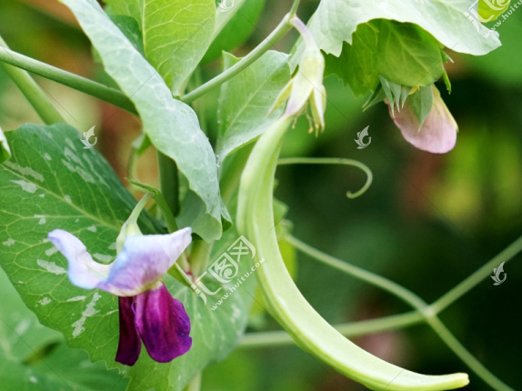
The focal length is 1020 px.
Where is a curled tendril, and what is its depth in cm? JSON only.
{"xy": [335, 162], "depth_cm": 28.3}
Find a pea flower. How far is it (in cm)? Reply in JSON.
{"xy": [135, 288], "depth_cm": 20.3}
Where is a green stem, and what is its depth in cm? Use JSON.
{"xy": [22, 61], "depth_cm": 20.9}
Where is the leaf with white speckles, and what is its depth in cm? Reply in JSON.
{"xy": [100, 237], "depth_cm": 24.0}
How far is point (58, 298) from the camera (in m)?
0.233
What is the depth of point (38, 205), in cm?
23.2
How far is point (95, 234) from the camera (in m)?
0.239
